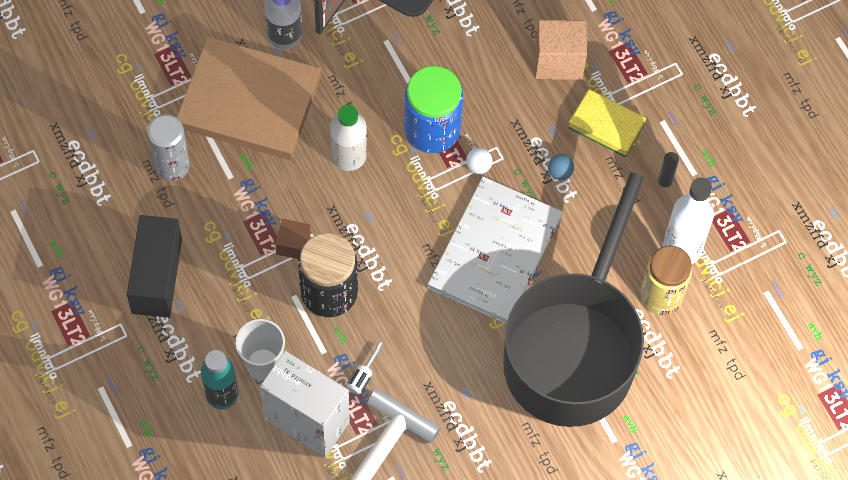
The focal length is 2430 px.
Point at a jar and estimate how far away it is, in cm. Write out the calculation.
Location: (433, 109)
Edges: (404, 109), (461, 109)
Size in the image = 461 - 404 = 57 px
Real size: about 8.5 cm
Depth = focal length * real size / size in the image = 2430 * 8.5 / 57 = 362.4 cm
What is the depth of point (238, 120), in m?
3.711
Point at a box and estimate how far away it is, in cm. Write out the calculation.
Location: (561, 49)
Edges: (535, 50), (586, 50)
Size in the image = 586 - 535 = 51 px
Real size: about 7.8 cm
Depth = focal length * real size / size in the image = 2430 * 7.8 / 51 = 371.6 cm
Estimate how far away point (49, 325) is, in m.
3.610
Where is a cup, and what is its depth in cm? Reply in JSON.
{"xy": [260, 346], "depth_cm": 358.8}
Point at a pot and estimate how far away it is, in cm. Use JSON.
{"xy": [576, 338], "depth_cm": 361.3}
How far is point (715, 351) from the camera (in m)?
3.614
